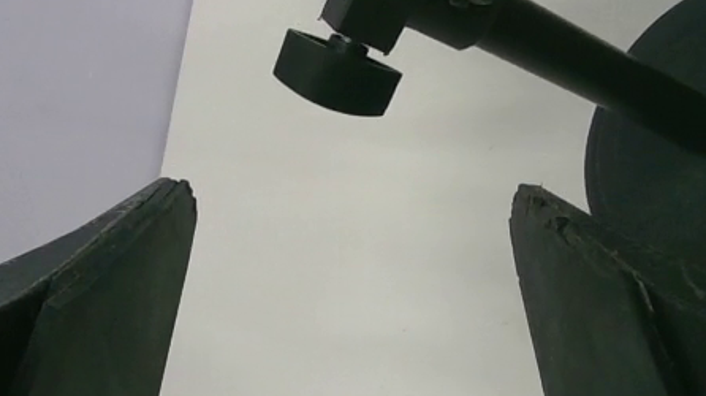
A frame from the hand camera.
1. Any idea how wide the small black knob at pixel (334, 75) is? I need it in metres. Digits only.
0.015
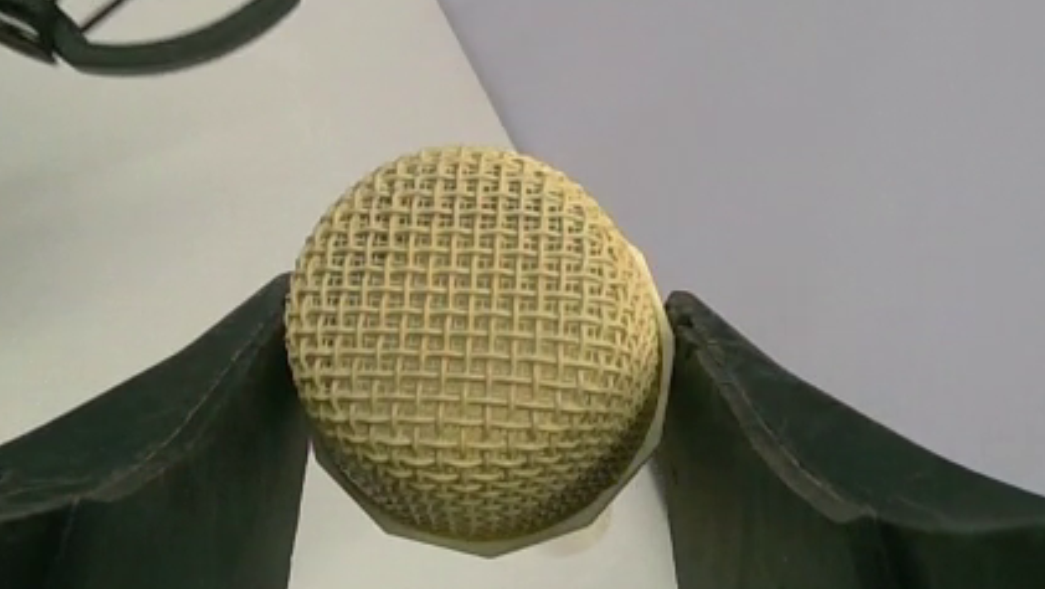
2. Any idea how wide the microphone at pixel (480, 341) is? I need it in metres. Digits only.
0.045
